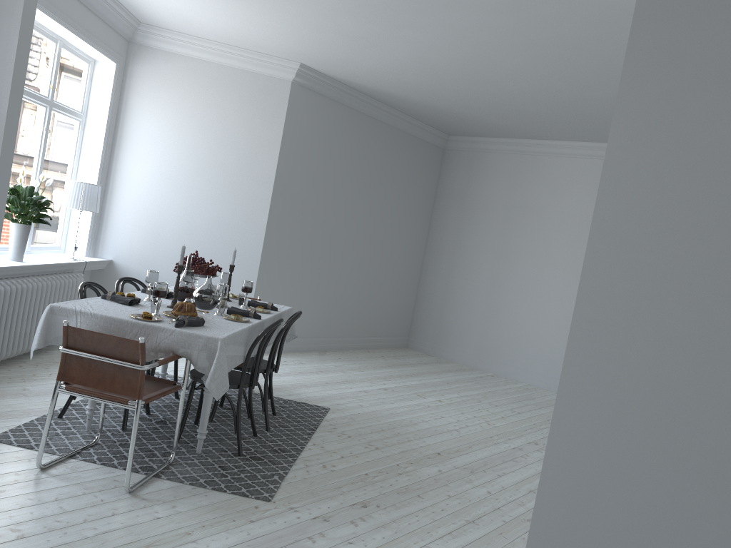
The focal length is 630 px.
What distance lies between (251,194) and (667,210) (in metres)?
5.89

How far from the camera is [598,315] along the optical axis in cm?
180

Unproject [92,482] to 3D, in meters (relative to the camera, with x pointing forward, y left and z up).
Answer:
(3.37, 1.45, -1.11)

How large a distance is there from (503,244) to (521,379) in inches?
75.9

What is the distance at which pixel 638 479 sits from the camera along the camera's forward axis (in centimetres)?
171

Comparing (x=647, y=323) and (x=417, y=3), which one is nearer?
(x=647, y=323)

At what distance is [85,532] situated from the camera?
2868 mm

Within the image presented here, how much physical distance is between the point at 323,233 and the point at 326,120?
55.1 inches

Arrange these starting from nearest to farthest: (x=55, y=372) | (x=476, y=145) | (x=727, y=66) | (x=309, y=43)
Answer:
(x=727, y=66)
(x=55, y=372)
(x=309, y=43)
(x=476, y=145)

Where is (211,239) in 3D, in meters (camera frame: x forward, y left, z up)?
(7.11, 1.73, 0.39)

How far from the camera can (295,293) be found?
780cm

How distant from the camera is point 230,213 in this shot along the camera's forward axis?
7.13m

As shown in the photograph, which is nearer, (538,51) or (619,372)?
(619,372)

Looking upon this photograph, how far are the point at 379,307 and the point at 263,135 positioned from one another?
324 centimetres

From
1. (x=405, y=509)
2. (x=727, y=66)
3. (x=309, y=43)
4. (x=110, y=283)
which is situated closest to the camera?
(x=727, y=66)

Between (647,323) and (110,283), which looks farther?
(110,283)

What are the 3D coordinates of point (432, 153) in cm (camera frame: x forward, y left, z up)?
(963, -103, 183)

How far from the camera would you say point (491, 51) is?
551 centimetres

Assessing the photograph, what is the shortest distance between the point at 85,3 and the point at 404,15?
115 inches

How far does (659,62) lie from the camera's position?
68.9 inches

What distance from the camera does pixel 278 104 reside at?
281 inches

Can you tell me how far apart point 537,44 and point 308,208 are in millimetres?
3495

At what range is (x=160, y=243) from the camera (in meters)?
6.98
